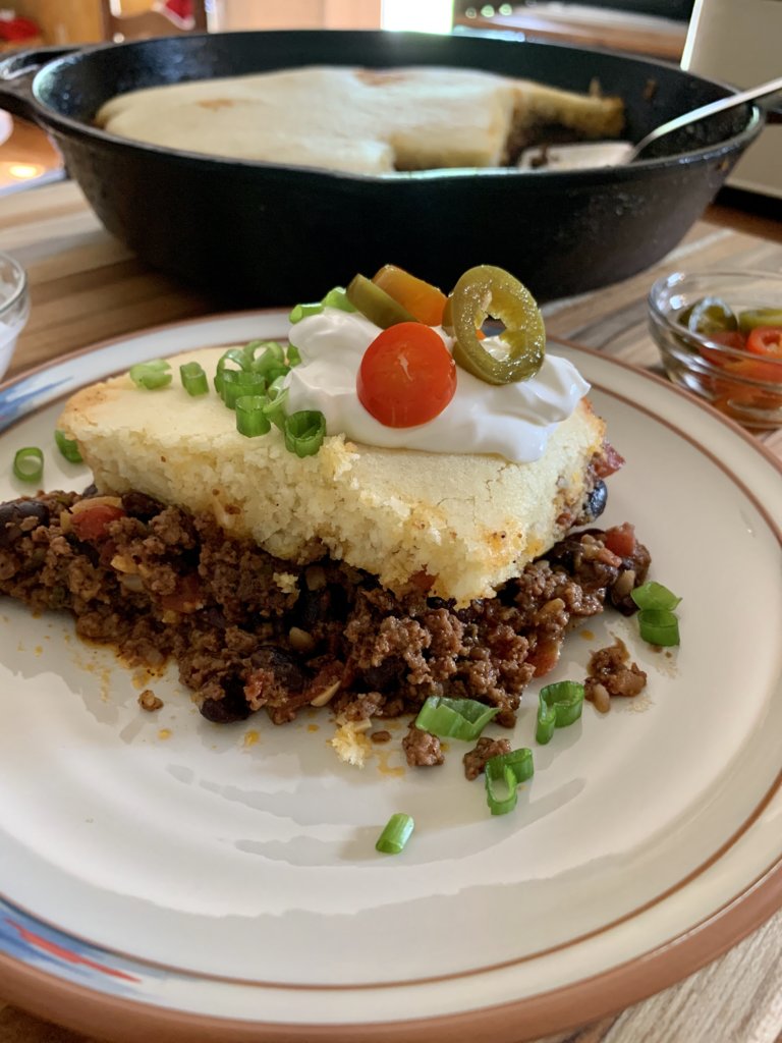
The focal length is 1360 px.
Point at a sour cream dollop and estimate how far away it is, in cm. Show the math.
Pixel: (459, 421)
Endpoints: (292, 371), (565, 419)
Size in pixels = sqrt((565 - 292)**2 + (419 - 371)**2) = 277 px
Actual size ~ 6.5 cm
Depth = focal length * actual size / size in pixels = 1360 * 6.5 / 277 = 31.9 cm
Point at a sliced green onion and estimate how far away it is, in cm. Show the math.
Pixel: (454, 718)
Endpoints: (416, 718), (495, 715)
Size in pixels = sqrt((495 - 416)**2 + (718 - 715)**2) = 79 px
Actual size ~ 1.7 cm
Depth = focal length * actual size / size in pixels = 1360 * 1.7 / 79 = 29.3 cm
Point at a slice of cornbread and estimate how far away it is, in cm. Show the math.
Pixel: (338, 486)
Endpoints: (58, 424), (563, 528)
Size in pixels = sqrt((563 - 58)**2 + (528 - 424)**2) = 516 px
Actual size ~ 12.0 cm
Depth = focal length * actual size / size in pixels = 1360 * 12.0 / 516 = 31.6 cm
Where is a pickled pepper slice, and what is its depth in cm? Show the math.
Pixel: (510, 312)
Endpoints: (475, 268), (517, 380)
Size in pixels = sqrt((517 - 475)**2 + (380 - 268)**2) = 120 px
Actual size ~ 2.8 cm
Depth = focal length * actual size / size in pixels = 1360 * 2.8 / 120 = 31.7 cm
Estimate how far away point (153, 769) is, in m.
0.28
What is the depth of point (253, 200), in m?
0.38
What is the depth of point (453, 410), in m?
0.31
